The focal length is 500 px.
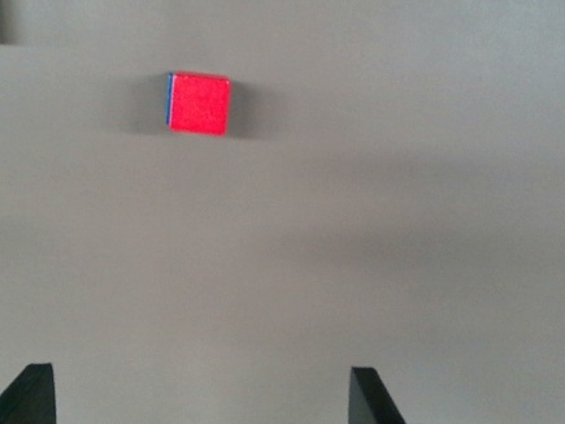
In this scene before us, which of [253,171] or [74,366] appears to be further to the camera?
[74,366]

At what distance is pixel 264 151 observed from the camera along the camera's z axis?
543mm

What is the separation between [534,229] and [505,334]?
0.464 ft

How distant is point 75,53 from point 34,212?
0.586 ft

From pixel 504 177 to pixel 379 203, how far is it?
5.69 inches

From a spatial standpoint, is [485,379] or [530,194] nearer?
[530,194]

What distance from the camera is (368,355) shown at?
0.64m

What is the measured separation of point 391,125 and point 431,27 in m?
0.11

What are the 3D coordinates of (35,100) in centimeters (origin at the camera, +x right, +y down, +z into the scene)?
(-25.4, -11.4, 49.4)

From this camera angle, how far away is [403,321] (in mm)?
634

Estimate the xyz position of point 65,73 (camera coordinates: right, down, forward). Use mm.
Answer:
(-221, -141, 490)

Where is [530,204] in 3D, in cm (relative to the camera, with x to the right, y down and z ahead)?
(28.6, -0.9, 60.4)

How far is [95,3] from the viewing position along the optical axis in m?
0.47

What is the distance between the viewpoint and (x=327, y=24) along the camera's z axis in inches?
20.07

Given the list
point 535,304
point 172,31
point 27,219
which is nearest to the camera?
point 172,31

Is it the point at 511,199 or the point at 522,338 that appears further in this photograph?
the point at 522,338

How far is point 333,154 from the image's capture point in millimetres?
554

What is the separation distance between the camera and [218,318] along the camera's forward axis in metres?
0.60

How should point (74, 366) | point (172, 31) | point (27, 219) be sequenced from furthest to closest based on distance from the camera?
point (74, 366) > point (27, 219) > point (172, 31)

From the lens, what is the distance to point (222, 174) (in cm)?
54.6

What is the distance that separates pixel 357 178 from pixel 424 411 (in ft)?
1.10

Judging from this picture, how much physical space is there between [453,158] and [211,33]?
298 millimetres

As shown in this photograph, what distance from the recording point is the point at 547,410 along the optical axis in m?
0.71
